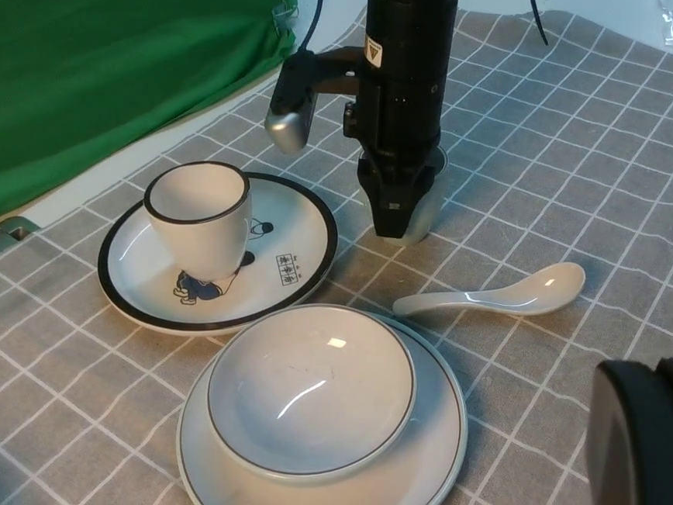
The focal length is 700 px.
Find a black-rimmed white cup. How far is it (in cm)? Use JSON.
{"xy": [197, 197], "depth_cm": 54.1}
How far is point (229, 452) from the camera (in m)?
0.392
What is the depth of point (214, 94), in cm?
78.6
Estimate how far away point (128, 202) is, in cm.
65.2
